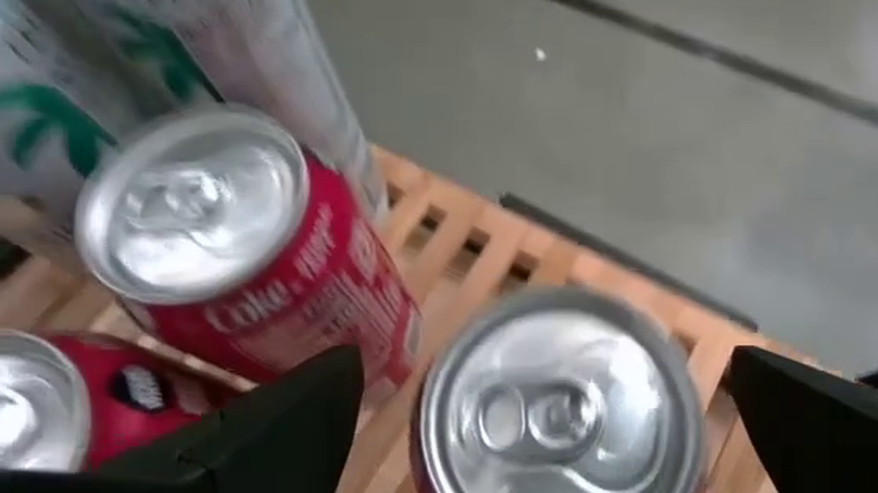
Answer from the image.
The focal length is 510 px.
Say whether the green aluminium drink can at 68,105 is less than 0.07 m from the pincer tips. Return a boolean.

false

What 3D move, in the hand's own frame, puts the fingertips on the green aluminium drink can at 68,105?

0.123 m left, then 0.051 m up, then 0.038 m forward

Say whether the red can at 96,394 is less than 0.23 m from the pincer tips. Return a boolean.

true

